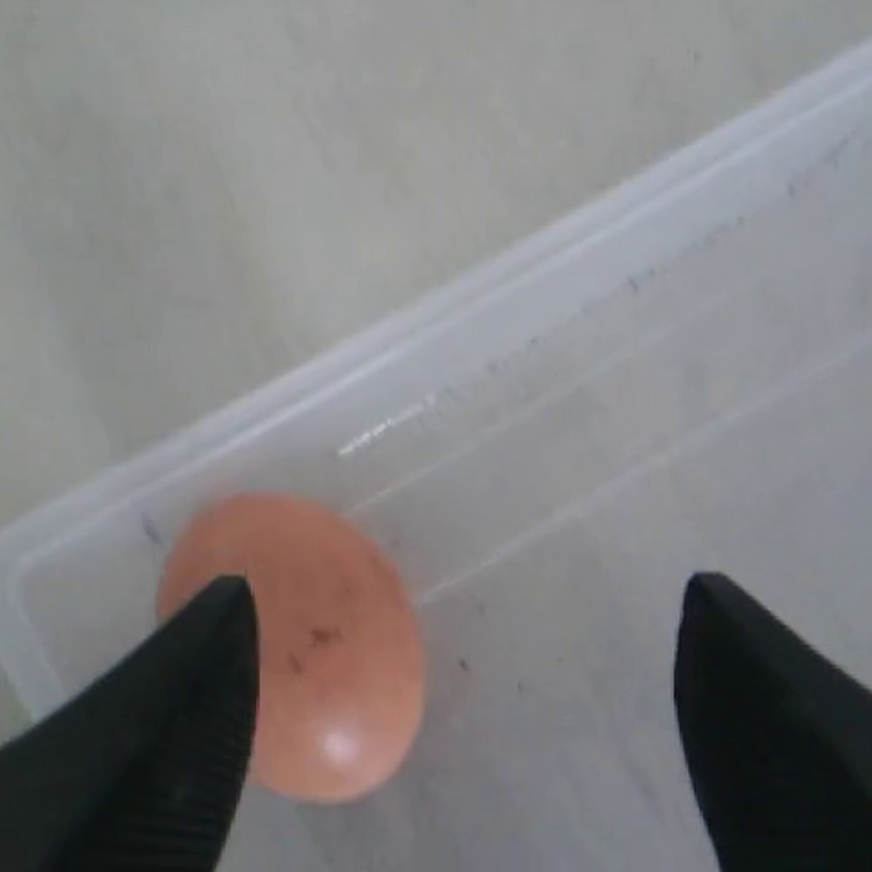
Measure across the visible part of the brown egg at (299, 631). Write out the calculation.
True size ≈ 5.3 cm
Edges: (225, 504), (386, 778)
Size in pixels = √((386 − 225)² + (778 − 504)²) = 318 px
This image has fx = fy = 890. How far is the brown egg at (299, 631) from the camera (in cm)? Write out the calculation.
Distance = focal length × true size ÷ size in pixels = 890 × 5.3 ÷ 318 = 14.8 cm
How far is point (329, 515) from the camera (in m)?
0.159
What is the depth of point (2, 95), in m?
0.208
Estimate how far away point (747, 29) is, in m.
0.209
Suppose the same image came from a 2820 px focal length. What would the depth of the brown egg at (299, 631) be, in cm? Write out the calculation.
Distance = focal length × true size ÷ size in pixels = 2820 × 5.3 ÷ 318 = 47.0 cm
